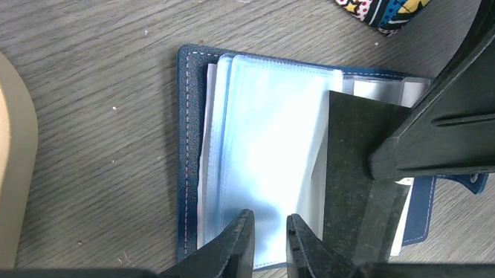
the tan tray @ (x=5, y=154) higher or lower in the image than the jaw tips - Higher
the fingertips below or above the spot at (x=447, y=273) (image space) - Above
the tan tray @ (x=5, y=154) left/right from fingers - Left 6.4 cm
